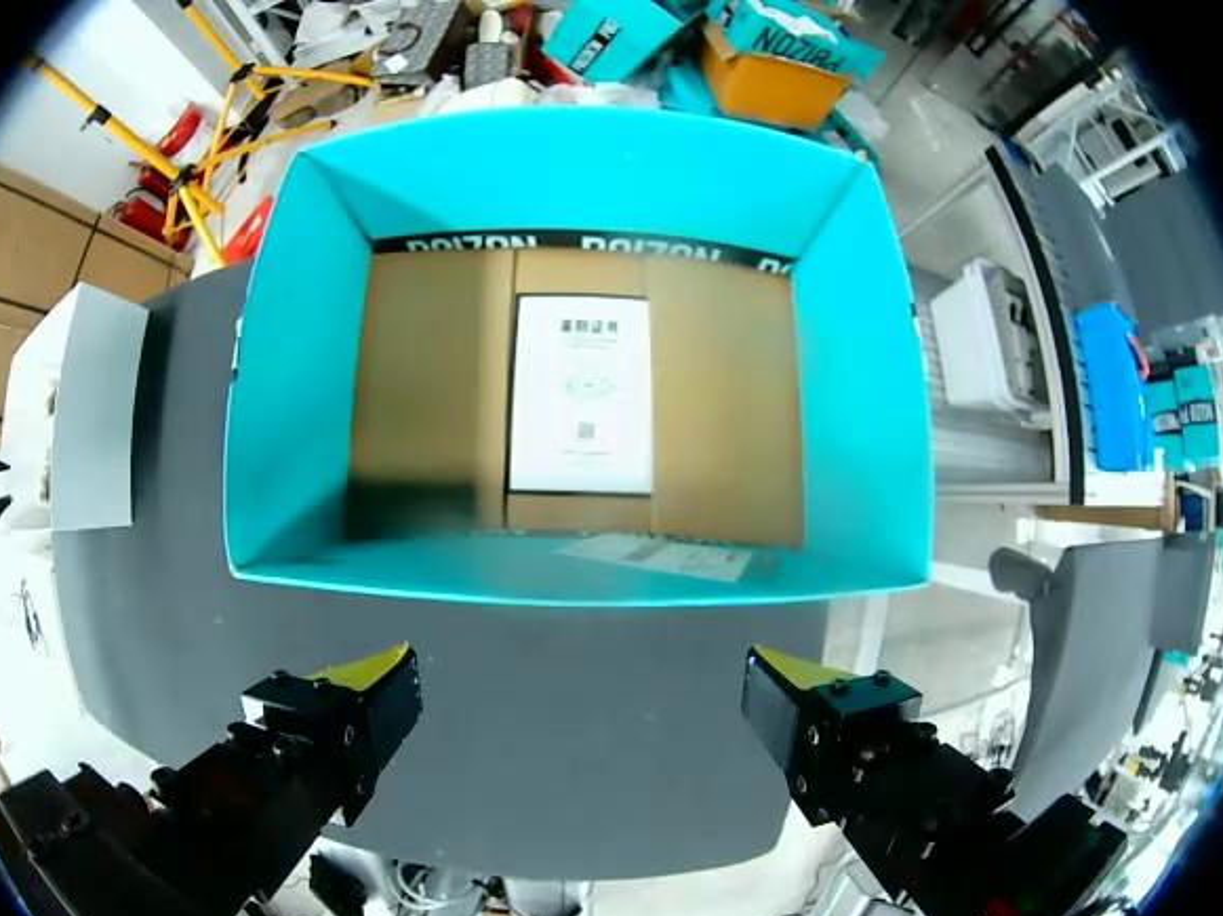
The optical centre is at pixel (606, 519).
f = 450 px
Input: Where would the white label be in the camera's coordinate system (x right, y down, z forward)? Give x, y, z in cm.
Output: (-0.2, -8.9, 34.6)
